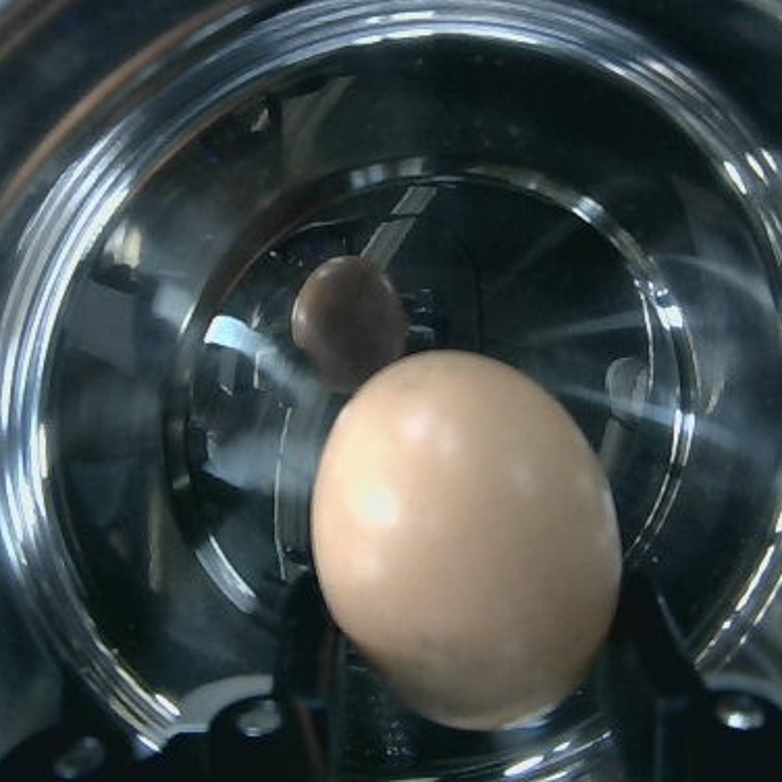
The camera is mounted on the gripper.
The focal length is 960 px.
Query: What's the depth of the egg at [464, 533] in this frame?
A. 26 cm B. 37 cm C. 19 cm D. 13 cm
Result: D
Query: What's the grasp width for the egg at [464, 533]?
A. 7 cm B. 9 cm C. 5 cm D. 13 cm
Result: C
